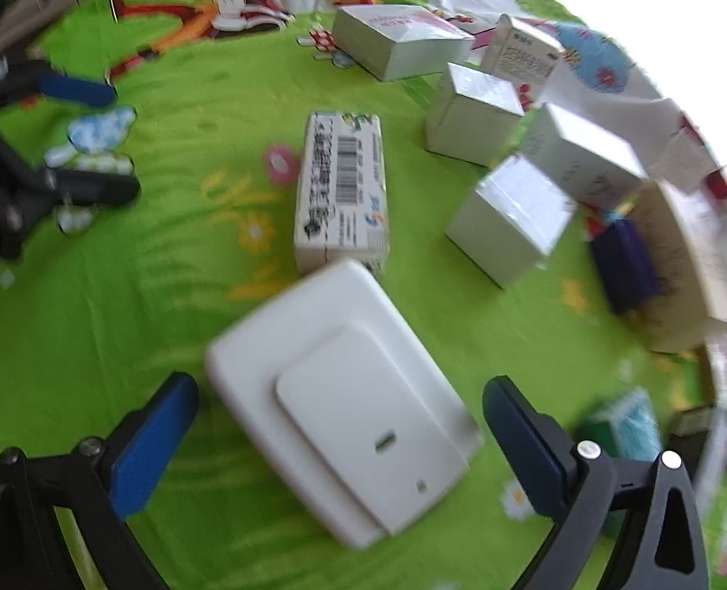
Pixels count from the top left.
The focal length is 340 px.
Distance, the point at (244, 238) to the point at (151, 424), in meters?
Around 0.086 m.
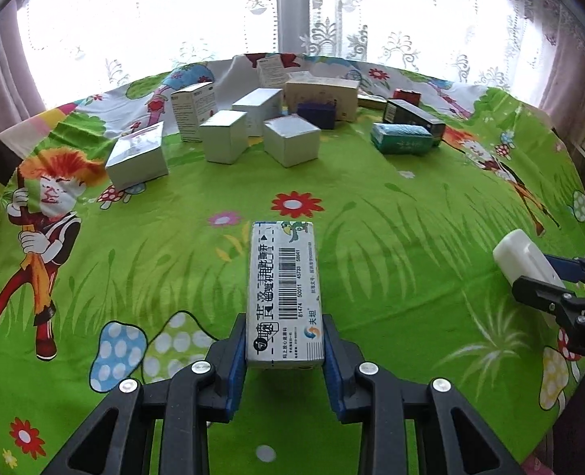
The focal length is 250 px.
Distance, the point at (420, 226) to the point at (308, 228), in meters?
Around 0.113 m.
